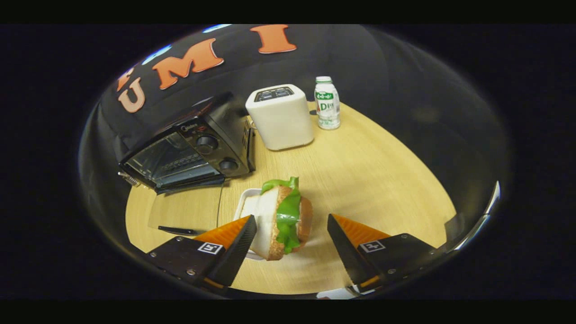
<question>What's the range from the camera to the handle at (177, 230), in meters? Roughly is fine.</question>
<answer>0.23 m</answer>
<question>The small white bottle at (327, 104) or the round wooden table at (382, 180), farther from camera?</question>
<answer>the small white bottle</answer>
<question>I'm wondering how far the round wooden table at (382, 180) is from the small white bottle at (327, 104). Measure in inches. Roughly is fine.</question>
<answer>10 in</answer>
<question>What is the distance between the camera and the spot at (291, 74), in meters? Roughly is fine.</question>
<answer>0.49 m</answer>
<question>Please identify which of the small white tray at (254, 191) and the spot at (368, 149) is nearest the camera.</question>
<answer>the small white tray at (254, 191)</answer>
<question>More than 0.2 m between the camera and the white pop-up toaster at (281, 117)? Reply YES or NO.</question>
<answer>YES</answer>
